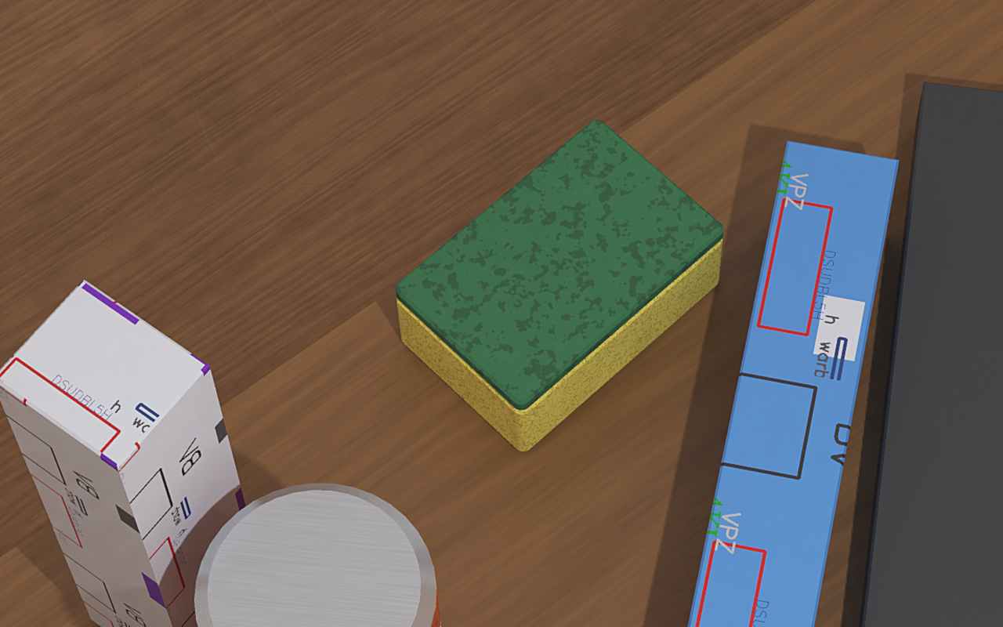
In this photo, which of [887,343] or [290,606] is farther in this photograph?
[887,343]

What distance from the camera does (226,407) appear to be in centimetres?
92.2

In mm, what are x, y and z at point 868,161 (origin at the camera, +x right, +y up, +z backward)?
(119, 49, -905)

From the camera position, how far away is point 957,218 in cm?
91.9

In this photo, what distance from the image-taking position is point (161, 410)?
73.2 centimetres

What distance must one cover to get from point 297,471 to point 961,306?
22.1 centimetres

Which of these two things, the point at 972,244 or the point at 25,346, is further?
the point at 972,244

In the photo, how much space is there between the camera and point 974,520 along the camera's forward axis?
2.850ft

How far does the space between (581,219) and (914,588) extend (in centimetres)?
16.1

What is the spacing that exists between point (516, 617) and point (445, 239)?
100.8 cm

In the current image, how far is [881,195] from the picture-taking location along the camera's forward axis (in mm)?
899

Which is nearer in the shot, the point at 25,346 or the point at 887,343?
the point at 25,346

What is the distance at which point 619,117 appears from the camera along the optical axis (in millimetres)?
1923

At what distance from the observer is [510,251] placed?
0.90m

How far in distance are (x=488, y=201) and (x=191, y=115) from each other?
0.22 m

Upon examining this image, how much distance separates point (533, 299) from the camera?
896mm

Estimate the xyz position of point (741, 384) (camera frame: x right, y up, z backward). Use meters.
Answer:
(0.074, -0.022, -0.869)

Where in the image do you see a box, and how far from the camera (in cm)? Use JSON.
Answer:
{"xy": [123, 456], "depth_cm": 72.6}
